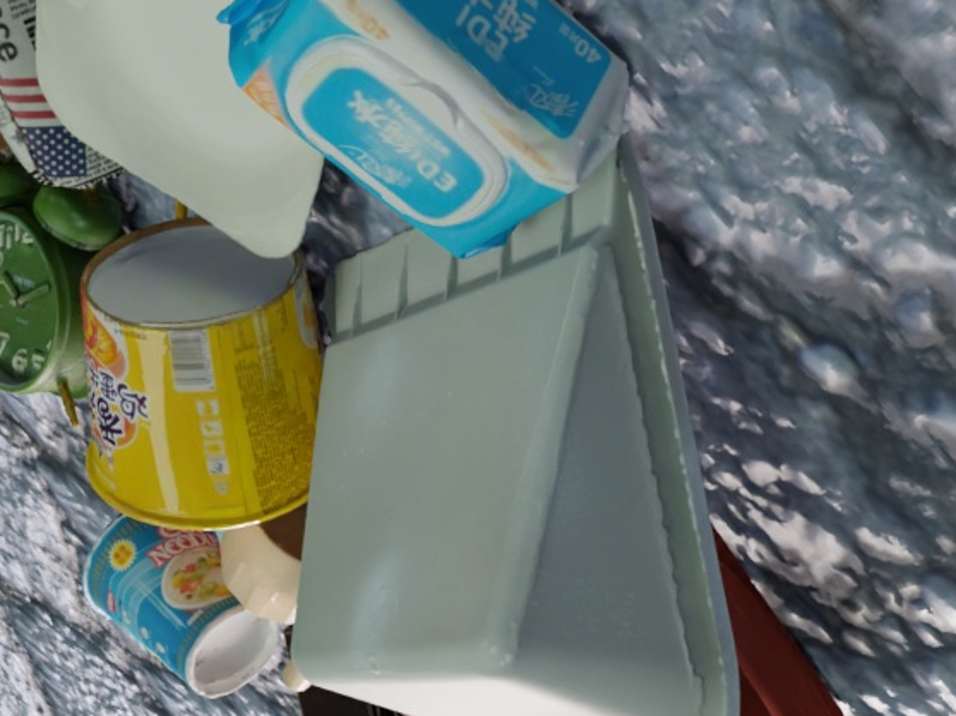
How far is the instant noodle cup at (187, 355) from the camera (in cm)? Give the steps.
Endpoints: (197, 219), (197, 530)
Physical size ≈ 15.5 cm
Size in the image = 530 - 219 = 311 px
Focal length ≈ 1570 px
Distance from the camera = focal length * physical size / size in the image = 1570 * 15.5 / 311 = 78.2 cm
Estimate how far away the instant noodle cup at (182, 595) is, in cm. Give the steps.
Endpoints: (106, 530), (271, 666)
Physical size ≈ 13.7 cm
Size in the image = sqrt((271 - 106)^2 + (666 - 530)^2) = 214 px
Distance from the camera = focal length * physical size / size in the image = 1570 * 13.7 / 214 = 100.5 cm
